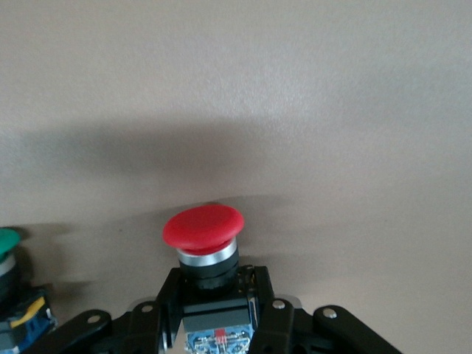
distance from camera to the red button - 14.1 centimetres
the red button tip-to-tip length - 4.1 centimetres
